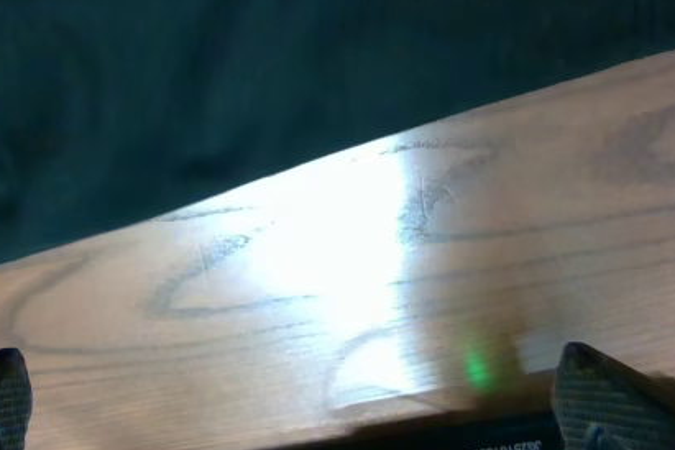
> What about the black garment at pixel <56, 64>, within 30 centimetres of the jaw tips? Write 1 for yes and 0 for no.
1
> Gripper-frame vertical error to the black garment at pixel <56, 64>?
up by 3.4 centimetres
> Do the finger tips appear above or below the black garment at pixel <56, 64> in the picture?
below
